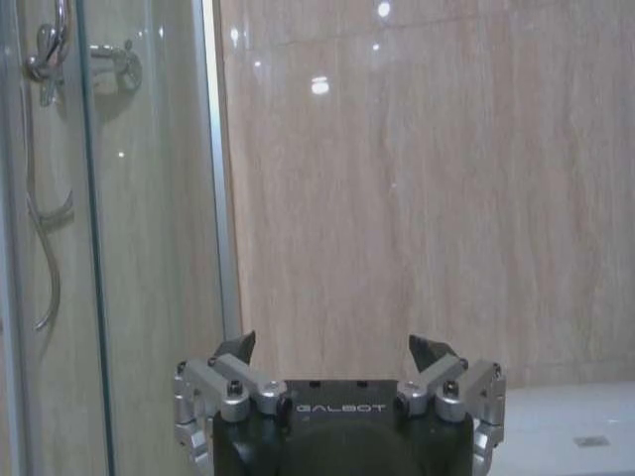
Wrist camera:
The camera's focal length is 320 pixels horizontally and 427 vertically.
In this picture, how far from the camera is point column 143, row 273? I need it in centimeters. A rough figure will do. 64
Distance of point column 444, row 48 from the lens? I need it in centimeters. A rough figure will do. 70
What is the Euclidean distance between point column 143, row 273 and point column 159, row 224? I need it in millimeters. 79
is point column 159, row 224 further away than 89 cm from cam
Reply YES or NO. NO
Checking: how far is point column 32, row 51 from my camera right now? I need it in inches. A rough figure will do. 13
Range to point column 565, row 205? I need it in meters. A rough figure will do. 0.69
